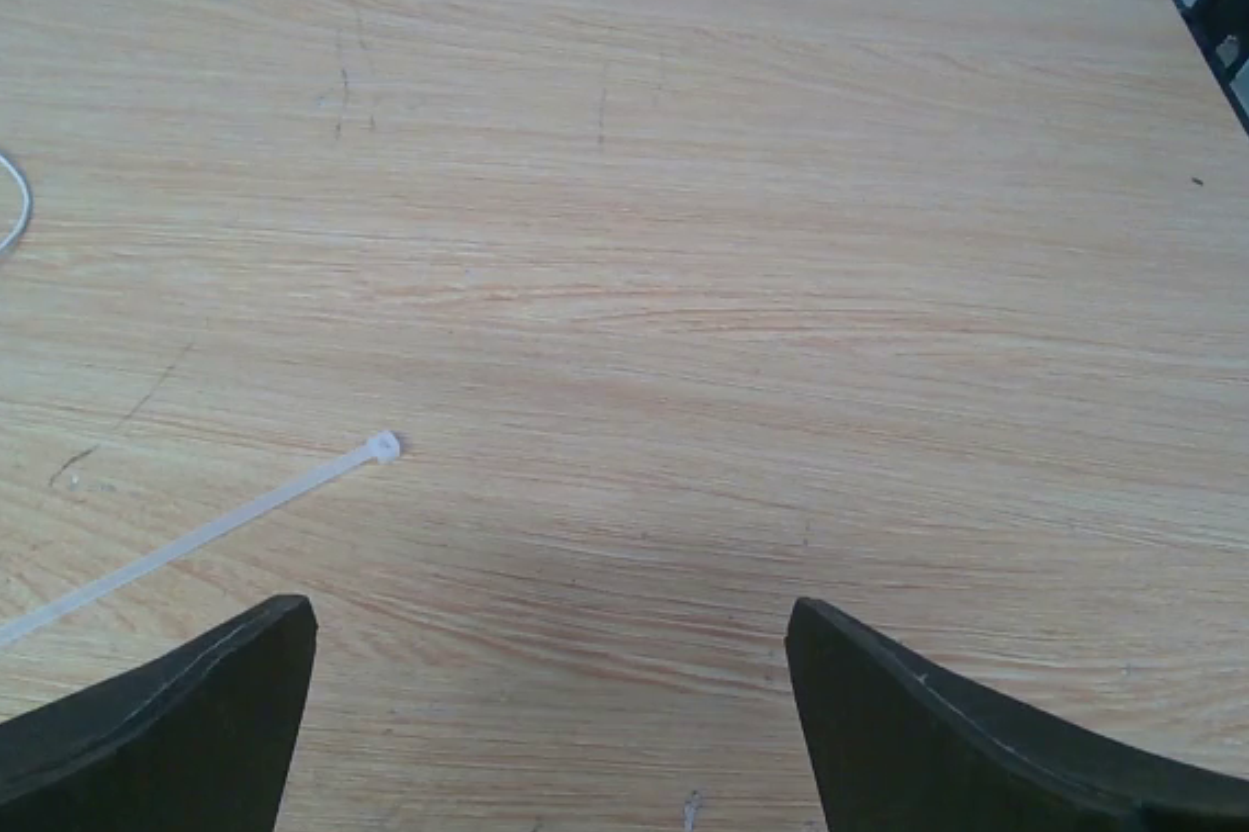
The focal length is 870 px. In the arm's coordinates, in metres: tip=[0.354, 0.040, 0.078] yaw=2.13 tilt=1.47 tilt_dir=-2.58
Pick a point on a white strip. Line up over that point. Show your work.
White strip: at (383, 448)
Where the gripper would land: (551, 753)
Gap right in the image ≈ -0.050 m
Gap up in the image ≈ 0.087 m
Image right, in the arm's axes = (cos(yaw), sin(yaw)) = (cos(2.13), sin(2.13)) = (-0.531, 0.848)
Image up, in the arm's axes = (-sin(yaw), cos(yaw)) = (-0.848, -0.531)
Move = gap right · image right + gap up · image up = -0.050 · (-0.531, 0.848) + 0.087 · (-0.848, -0.531) = (-0.047, -0.089) m
New position = tip + move = (0.354, 0.040) + (-0.047, -0.089) = (0.307, -0.049) m
Distance to move = √((-0.047)² + (-0.089)²) = 0.101 m
Already lined up (within 0.02 m)? 0.101 ≥ 0.02, so no
